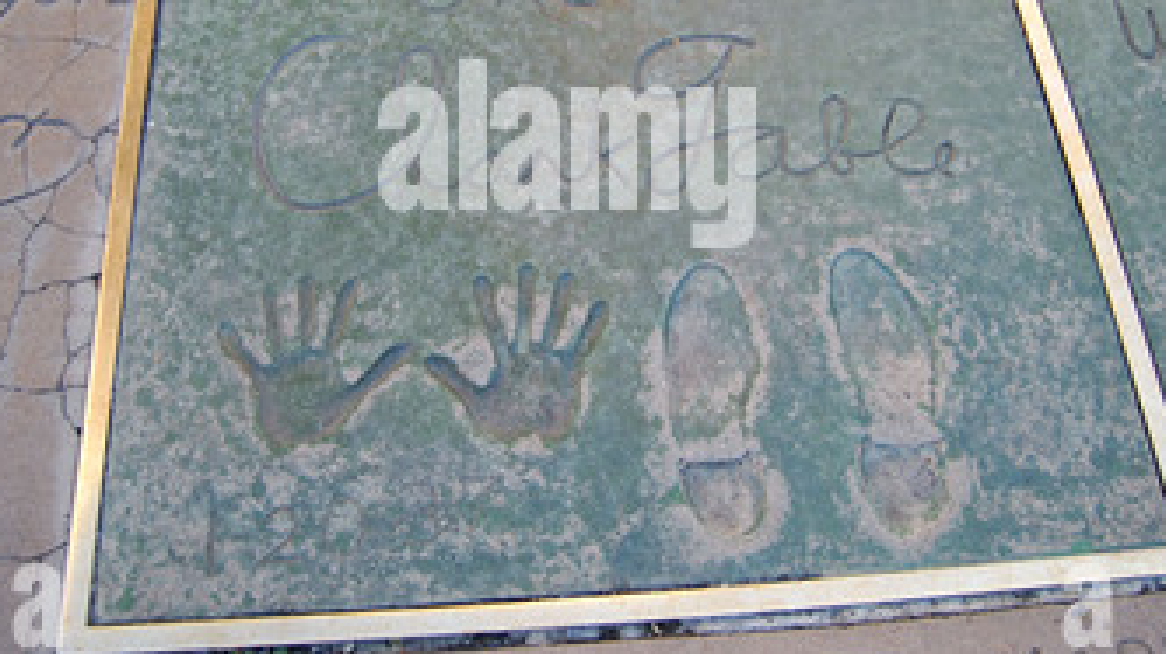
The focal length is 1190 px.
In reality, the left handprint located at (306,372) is 0.19 m wide.
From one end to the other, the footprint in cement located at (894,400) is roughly 0.30 m.
